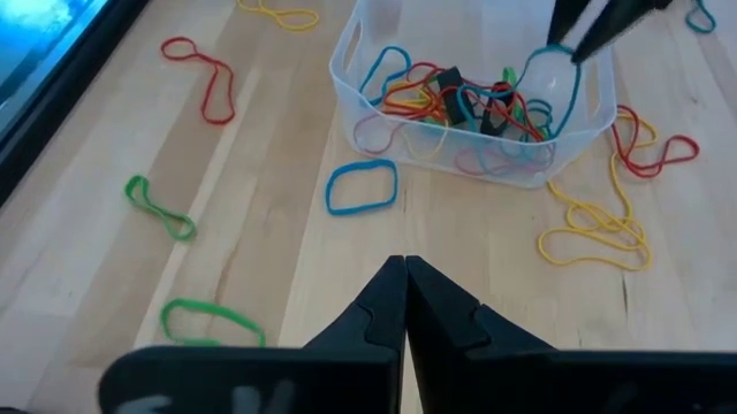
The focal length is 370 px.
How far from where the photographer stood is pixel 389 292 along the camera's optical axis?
0.265ft

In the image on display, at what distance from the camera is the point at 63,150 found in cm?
31.8

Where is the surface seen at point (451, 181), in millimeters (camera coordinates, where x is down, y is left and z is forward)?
(-25, -66, 309)

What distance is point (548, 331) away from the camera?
0.25 metres

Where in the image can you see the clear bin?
[472,115]

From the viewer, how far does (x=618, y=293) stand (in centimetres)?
26.3

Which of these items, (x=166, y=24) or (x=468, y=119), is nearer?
(x=468, y=119)

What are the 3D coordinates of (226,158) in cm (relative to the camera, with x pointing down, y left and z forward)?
(-4.5, 12.4, 31.6)

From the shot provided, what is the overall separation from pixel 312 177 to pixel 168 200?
4.53 inches

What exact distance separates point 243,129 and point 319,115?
69 millimetres

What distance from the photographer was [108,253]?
0.893ft

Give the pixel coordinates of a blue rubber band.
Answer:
(553,85)

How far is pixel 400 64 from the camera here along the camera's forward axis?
0.37 meters

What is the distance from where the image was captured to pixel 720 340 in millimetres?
248

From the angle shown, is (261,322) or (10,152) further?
(10,152)

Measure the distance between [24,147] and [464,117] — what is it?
14.57 inches

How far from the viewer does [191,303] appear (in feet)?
0.84

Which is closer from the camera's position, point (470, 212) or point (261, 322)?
point (261, 322)

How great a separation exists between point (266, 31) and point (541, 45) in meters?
0.30
